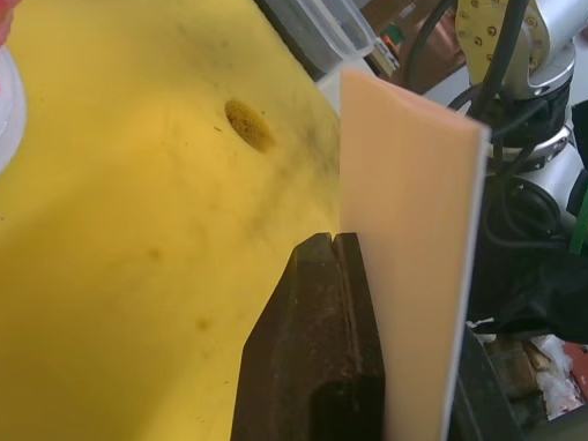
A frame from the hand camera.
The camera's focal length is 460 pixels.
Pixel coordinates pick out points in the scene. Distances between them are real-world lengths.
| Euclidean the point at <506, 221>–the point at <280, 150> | 0.176 m |
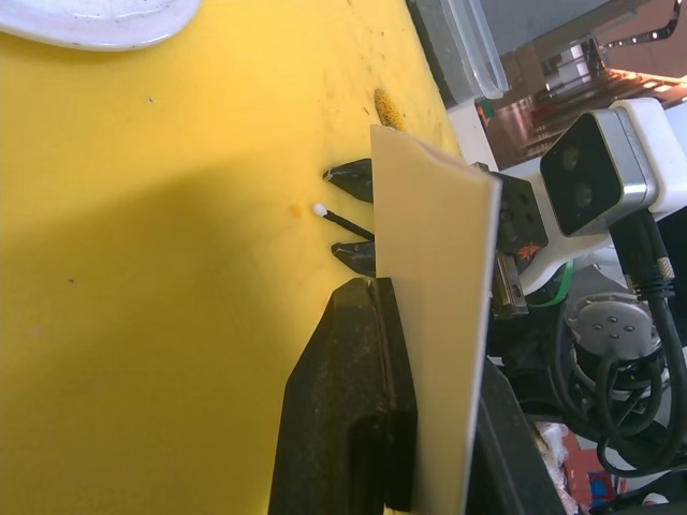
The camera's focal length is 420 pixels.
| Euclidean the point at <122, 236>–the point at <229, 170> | 0.043 m |
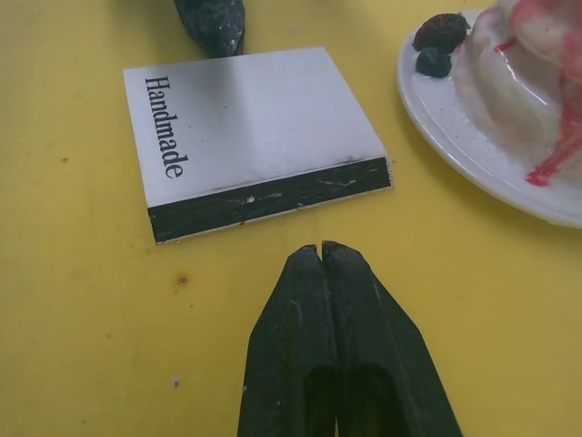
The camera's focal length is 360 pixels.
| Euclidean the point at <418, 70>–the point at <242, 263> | 0.109 m |
